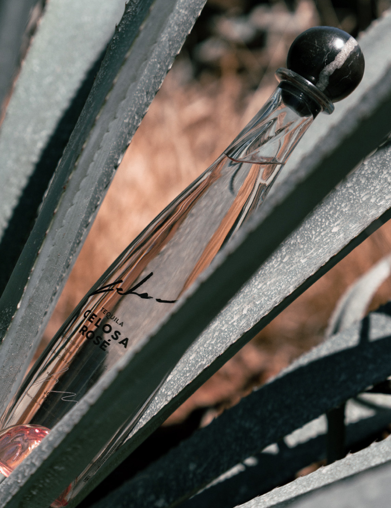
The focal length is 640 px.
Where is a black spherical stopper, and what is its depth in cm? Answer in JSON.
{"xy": [327, 61], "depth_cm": 34.7}
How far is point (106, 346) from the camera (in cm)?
38.7
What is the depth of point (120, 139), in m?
0.360
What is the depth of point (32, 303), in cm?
36.1
